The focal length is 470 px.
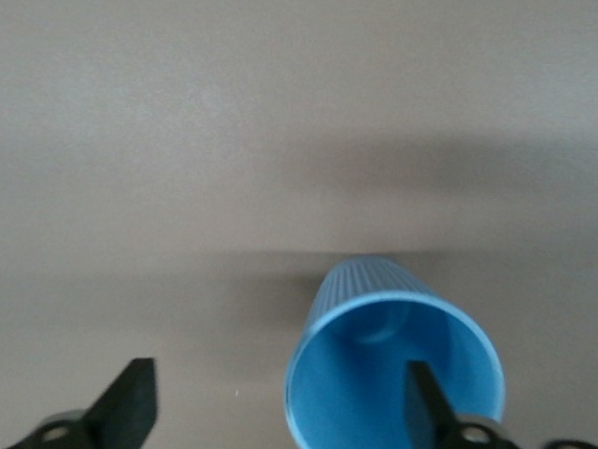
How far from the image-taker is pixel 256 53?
9.97 inches

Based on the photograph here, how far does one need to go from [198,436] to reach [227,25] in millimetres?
245

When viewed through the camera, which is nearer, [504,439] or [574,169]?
[504,439]

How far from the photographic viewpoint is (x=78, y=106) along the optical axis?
0.261 m

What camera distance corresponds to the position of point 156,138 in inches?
10.35

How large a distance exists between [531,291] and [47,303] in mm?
288

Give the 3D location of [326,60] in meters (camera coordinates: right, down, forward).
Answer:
(0.015, -0.089, 0.253)

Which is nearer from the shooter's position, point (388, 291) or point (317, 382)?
point (388, 291)

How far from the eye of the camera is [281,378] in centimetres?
28.7

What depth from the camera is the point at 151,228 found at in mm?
272

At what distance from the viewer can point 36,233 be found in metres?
0.275

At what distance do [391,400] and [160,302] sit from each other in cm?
14.3

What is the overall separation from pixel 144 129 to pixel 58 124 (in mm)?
49

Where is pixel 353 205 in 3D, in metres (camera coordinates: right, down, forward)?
(0.031, -0.011, 0.267)

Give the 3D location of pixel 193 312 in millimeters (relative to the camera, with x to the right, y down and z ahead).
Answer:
(-63, 52, 281)

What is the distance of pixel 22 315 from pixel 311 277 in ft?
0.578

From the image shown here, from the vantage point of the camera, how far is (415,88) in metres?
0.254

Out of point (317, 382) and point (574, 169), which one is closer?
point (317, 382)

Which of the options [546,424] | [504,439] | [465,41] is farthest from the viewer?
[546,424]

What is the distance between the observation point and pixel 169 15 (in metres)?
0.251

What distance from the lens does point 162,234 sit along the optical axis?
0.273m

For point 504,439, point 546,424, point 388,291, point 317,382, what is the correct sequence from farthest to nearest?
point 546,424, point 317,382, point 388,291, point 504,439
